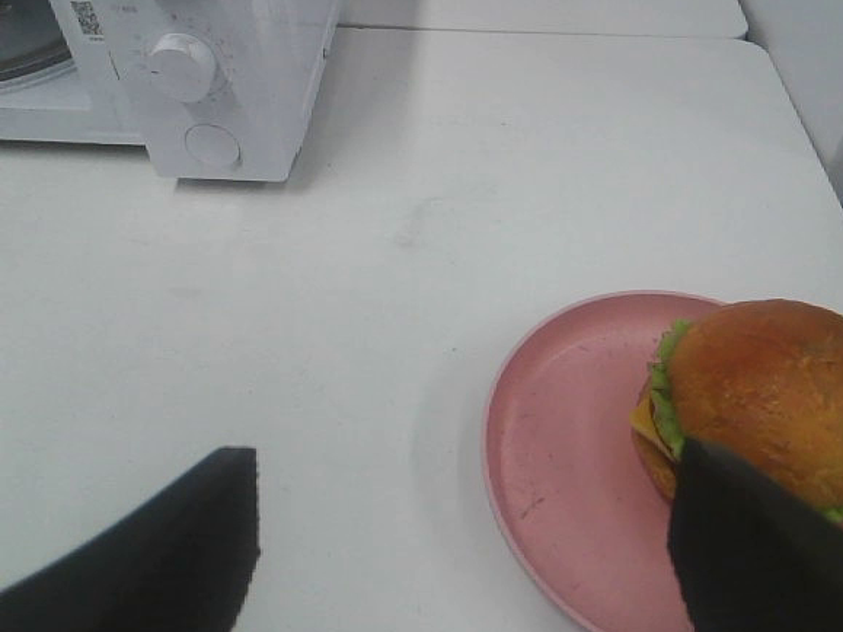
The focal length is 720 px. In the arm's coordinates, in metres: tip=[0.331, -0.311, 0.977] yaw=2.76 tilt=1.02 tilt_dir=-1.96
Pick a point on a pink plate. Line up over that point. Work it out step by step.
Pink plate: at (561, 484)
Spot straight below the gripper: below the image
Gap right in the image ≈ 0.060 m
Gap up in the image ≈ 0.111 m
Image right, in the arm's axes = (cos(yaw), sin(yaw)) = (cos(2.76), sin(2.76)) = (-0.928, 0.372)
Image up, in the arm's axes = (-sin(yaw), cos(yaw)) = (-0.372, -0.928)
Move = gap right · image right + gap up · image up = 0.060 · (-0.928, 0.372) + 0.111 · (-0.372, -0.928) = (-0.097, -0.081) m
Target = tip + move = (0.331, -0.311) + (-0.097, -0.081) = (0.234, -0.392) m
Length of the move = √((-0.097)² + (-0.081)²) = 0.126 m
Lined up before the move (within 0.02 m)? 0.126 ≥ 0.02, so no
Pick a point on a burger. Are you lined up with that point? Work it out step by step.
Burger: at (786, 402)
Spot straight below the gripper: below the image
Gap right in the image ≈ 0.141 m
Gap up in the image ≈ 0.106 m
Image right, in the arm's axes = (cos(yaw), sin(yaw)) = (cos(2.76), sin(2.76)) = (-0.928, 0.372)
Image up, in the arm's axes = (-sin(yaw), cos(yaw)) = (-0.372, -0.928)
Move = gap right · image right + gap up · image up = 0.141 · (-0.928, 0.372) + 0.106 · (-0.372, -0.928) = (-0.170, -0.046) m
Target = tip + move = (0.331, -0.311) + (-0.170, -0.046) = (0.161, -0.357) m
Length of the move = √((-0.170)² + (-0.046)²) = 0.176 m
Lined up (within 0.02 m)? 0.176 ≥ 0.02, so no
